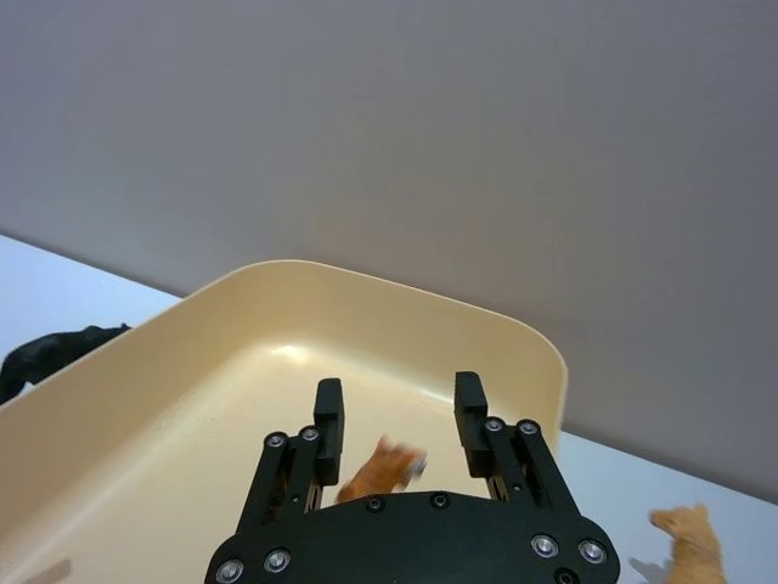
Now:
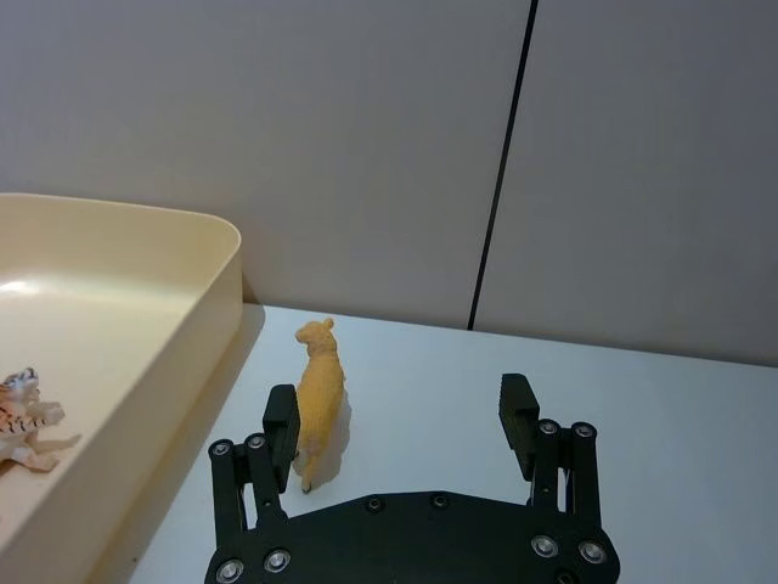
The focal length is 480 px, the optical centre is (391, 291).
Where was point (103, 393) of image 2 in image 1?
hidden
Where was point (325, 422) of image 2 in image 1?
out of view
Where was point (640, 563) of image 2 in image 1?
out of view
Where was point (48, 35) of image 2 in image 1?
[386, 118]
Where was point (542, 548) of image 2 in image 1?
on the gripper
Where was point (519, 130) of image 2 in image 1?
out of view
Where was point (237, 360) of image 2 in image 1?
hidden
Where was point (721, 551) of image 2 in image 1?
out of view
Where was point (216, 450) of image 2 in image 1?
on the gripper
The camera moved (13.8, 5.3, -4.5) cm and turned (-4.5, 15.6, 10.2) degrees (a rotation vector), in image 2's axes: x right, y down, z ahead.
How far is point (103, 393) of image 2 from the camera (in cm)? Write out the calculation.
Match in image 1: hidden, so can't triangulate
Depth by eye ~ 33.3 cm
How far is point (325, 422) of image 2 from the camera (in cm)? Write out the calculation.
Match in image 1: out of view, so can't triangulate
Depth by eye ~ 26.7 cm
